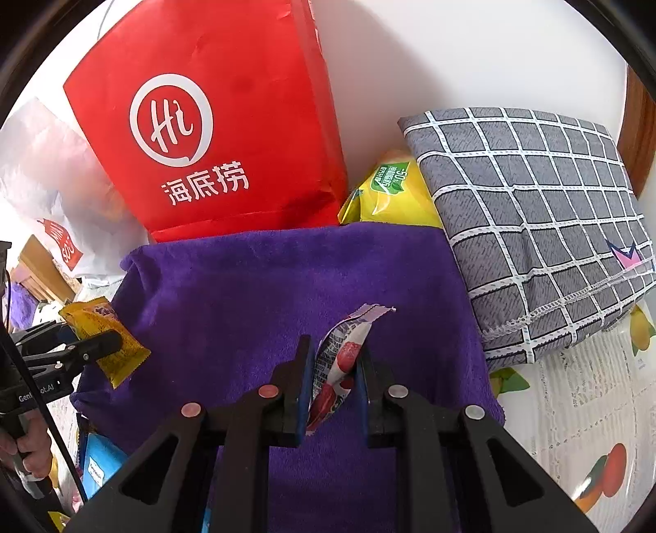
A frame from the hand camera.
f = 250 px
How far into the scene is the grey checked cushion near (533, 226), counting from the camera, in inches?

Roughly 6.0 in from the viewpoint.

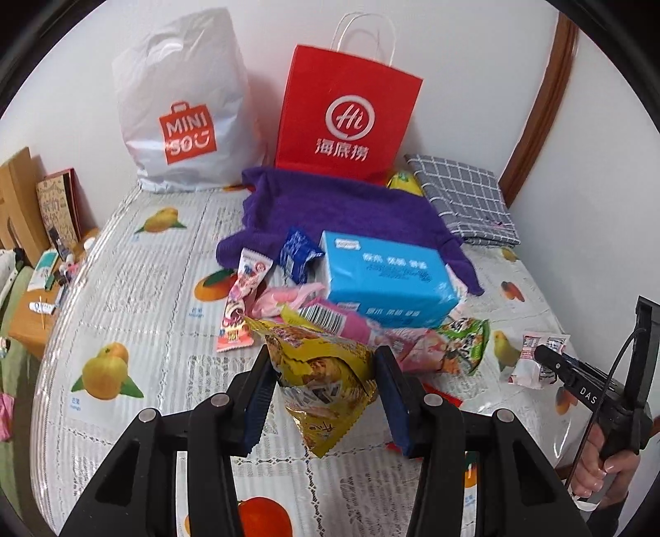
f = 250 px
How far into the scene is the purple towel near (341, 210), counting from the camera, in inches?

Roughly 16.7 in from the viewpoint.

